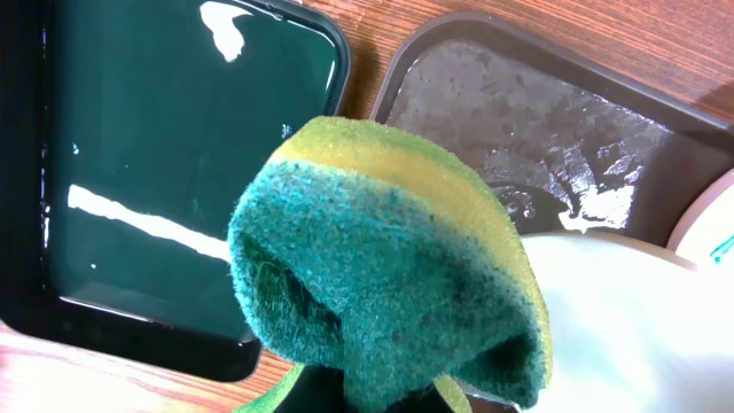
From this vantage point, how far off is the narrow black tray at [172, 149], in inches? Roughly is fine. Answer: Looks like 10 in.
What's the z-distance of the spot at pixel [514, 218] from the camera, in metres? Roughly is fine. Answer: Approximately 0.27 m.
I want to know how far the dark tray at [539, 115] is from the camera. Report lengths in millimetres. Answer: The depth is 246 mm.
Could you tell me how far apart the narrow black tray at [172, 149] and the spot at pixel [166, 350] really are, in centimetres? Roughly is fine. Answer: My estimate is 16 cm.
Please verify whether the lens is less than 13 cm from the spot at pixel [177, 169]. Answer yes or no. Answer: No
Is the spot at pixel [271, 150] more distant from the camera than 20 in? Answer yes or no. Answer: No
